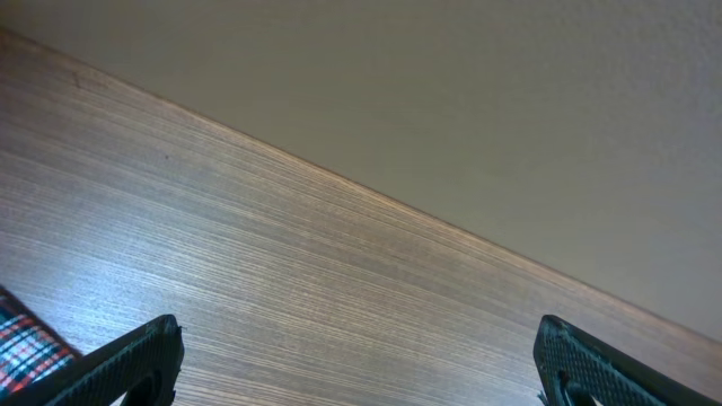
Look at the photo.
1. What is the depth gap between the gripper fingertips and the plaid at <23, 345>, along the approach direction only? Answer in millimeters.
About 138 mm.
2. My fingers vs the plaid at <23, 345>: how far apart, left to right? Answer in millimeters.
I'd say 269 mm to the left.
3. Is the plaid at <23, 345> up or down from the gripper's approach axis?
Shift down.
